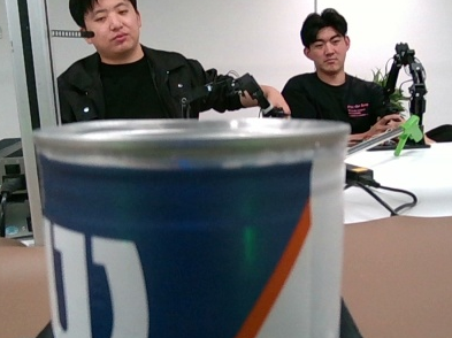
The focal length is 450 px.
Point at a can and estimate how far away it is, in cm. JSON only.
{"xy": [193, 233], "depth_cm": 8.6}
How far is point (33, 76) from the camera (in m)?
0.511
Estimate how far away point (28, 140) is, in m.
0.524
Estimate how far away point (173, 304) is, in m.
0.088
